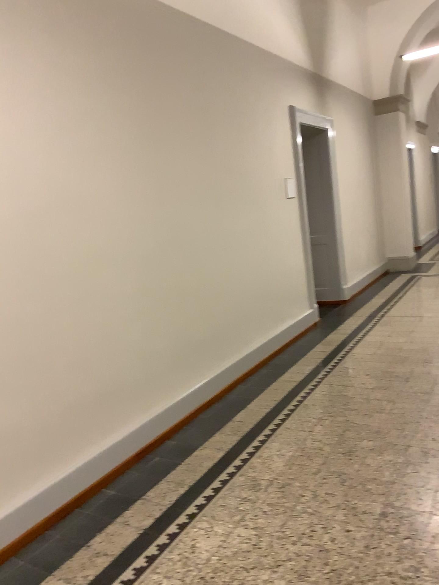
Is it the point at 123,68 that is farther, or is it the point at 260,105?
the point at 260,105

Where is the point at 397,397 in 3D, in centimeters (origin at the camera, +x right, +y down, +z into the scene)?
(128, 80, 347)

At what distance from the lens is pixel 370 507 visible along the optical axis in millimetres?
2309

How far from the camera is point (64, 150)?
2.67m

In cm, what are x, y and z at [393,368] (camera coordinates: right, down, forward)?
(146, 68, 404)

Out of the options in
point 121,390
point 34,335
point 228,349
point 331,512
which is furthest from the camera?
point 228,349

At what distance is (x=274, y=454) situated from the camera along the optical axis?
2912mm

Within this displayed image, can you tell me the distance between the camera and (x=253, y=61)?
464 cm

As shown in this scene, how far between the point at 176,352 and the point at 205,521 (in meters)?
1.32

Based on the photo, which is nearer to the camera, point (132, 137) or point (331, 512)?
point (331, 512)

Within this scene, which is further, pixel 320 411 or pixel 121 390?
pixel 320 411

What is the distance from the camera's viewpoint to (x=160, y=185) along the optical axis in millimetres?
3371

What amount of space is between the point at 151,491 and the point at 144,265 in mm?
1387

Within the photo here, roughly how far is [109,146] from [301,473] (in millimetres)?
2218

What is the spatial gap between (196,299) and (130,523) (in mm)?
1716

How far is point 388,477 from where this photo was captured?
99.4 inches

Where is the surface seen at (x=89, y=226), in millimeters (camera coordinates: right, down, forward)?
(-749, -347, 2812)

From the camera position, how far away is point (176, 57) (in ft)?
11.7

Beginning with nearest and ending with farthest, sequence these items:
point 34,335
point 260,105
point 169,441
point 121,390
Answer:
point 34,335 → point 121,390 → point 169,441 → point 260,105

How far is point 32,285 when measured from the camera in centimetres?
247

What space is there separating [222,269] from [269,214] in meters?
1.07

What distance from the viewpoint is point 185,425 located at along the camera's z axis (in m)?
3.45

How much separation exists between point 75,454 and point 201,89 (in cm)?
283
